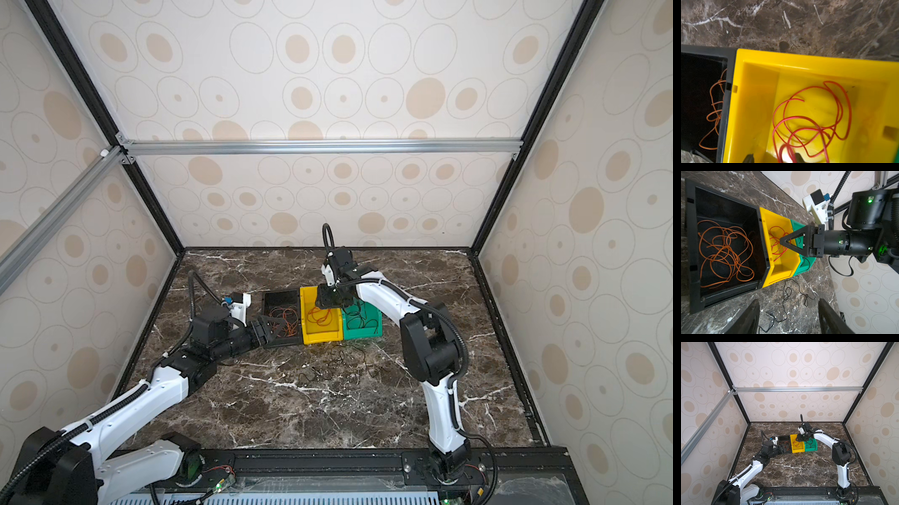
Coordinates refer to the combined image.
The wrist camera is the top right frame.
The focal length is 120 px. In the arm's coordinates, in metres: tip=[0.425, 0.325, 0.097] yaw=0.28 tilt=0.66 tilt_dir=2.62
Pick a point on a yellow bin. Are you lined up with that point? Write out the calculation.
Yellow bin: pixel (823, 59)
Going straight down, the gripper lands at: (798, 131)
Gap right in the picture ≈ 0.038 m
Gap up in the picture ≈ 0.071 m
Picture right, in the arm's axes = (cos(yaw), sin(yaw)) = (cos(0.28), sin(0.28)) = (0.961, 0.276)
Picture up, in the arm's axes = (-sin(yaw), cos(yaw)) = (-0.276, 0.961)
Move = gap right × picture right + gap up × picture up = 0.038 × (0.961, 0.276) + 0.071 × (-0.276, 0.961) = (0.017, 0.079) m
New position = tip + move = (0.425, 0.325) + (0.017, 0.079) = (0.442, 0.404) m
Length of the move = √(0.017² + 0.079²) = 0.081 m
Lined up (within 0.02 m)? 0.081 ≥ 0.02, so no
